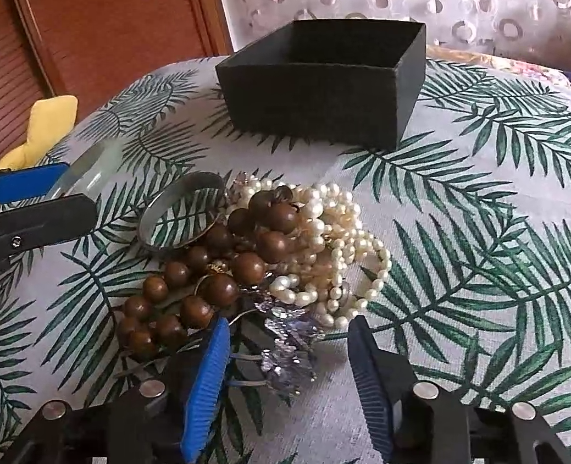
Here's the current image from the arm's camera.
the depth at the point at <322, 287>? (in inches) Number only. 5.2
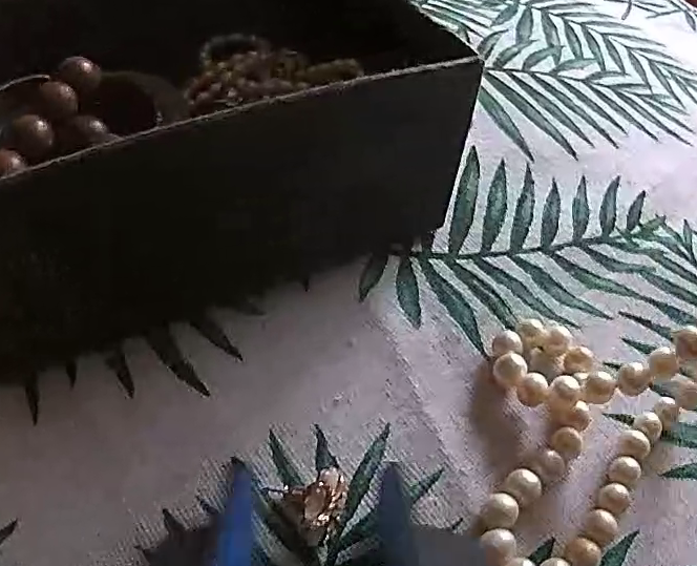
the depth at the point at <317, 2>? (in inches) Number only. 7.6
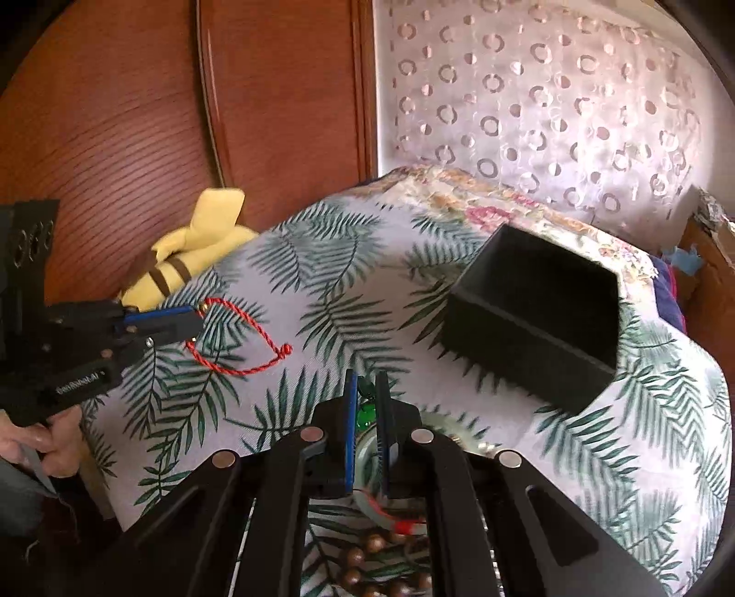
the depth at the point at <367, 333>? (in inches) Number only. 8.9
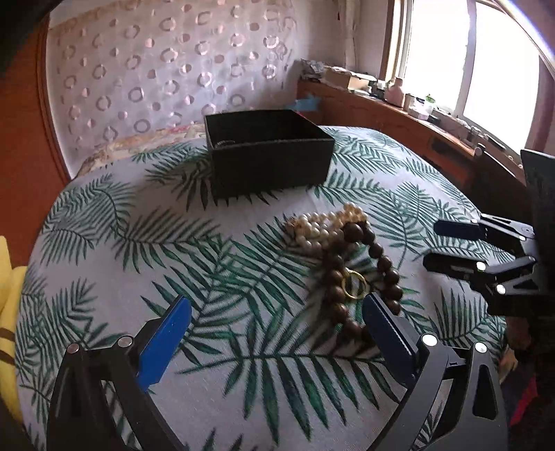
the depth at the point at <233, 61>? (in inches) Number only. 55.9
